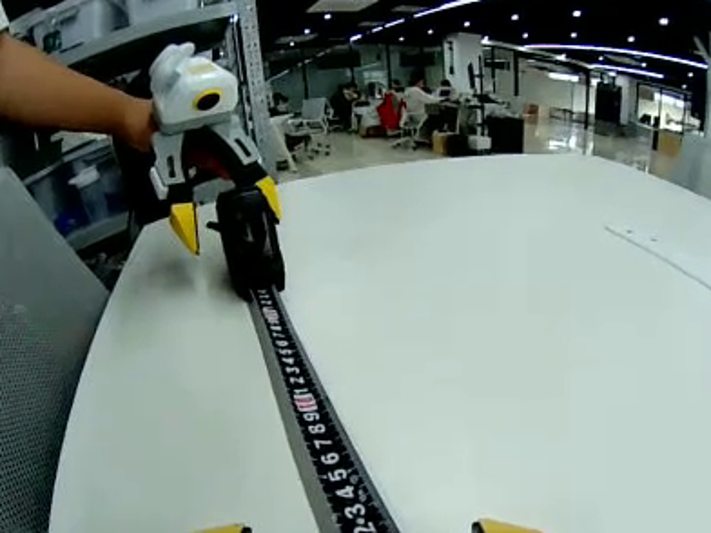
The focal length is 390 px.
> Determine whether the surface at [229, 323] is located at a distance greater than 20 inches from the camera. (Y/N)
N
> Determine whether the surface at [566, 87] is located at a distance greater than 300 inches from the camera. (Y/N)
N
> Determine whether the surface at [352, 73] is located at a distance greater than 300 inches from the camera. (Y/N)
N
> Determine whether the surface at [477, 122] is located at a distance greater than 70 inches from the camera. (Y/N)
Y
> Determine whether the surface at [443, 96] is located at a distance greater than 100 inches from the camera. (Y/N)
Y
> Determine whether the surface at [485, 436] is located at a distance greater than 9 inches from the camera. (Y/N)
N
